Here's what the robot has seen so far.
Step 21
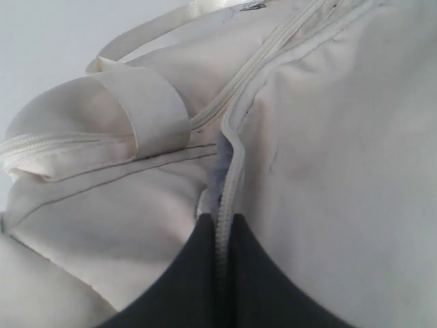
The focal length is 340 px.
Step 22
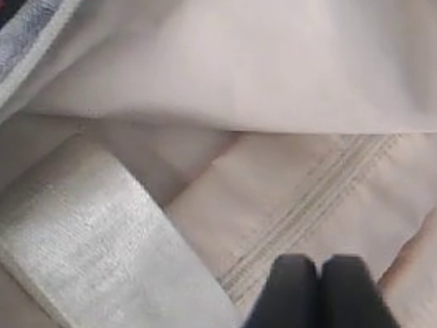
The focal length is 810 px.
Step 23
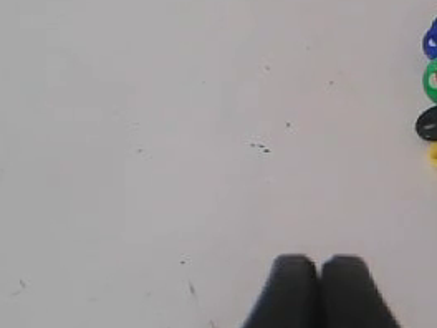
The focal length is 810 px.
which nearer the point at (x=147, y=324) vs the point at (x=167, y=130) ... the point at (x=147, y=324)
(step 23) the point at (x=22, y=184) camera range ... 13 inches
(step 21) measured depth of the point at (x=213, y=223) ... 4 inches
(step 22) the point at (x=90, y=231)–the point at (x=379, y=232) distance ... 5 inches
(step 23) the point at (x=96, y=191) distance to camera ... 13 inches
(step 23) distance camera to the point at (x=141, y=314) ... 11 inches
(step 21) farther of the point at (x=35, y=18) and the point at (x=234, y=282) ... the point at (x=35, y=18)
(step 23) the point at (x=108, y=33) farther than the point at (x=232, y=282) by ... 4 inches
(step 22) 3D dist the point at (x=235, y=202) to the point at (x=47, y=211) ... 3 inches
